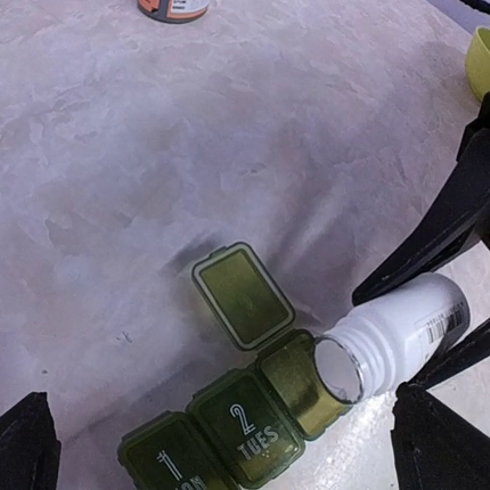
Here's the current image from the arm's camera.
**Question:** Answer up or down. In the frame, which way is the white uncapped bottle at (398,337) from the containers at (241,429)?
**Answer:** up

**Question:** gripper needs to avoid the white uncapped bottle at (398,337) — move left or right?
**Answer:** left

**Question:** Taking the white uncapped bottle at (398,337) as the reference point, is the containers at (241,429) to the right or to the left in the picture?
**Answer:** left

